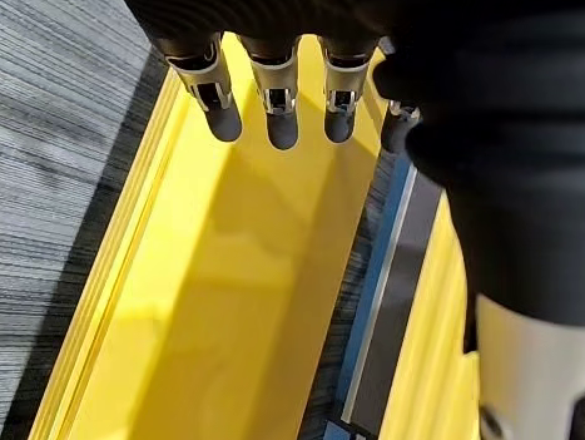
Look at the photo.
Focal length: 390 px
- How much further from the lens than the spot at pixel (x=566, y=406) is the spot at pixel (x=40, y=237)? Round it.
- 0.37 metres.
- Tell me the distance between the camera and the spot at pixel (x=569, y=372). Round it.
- 0.06 metres or so.
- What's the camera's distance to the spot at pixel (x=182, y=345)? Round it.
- Close to 0.40 metres.
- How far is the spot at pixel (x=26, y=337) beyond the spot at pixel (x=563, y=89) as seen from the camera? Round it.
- by 0.38 metres
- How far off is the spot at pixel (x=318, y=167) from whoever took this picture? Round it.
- Its depth is about 0.54 metres.
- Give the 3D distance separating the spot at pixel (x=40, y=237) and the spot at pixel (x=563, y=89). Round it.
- Around 0.50 metres.
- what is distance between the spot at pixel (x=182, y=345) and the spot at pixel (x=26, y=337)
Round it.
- Estimated: 0.18 metres.
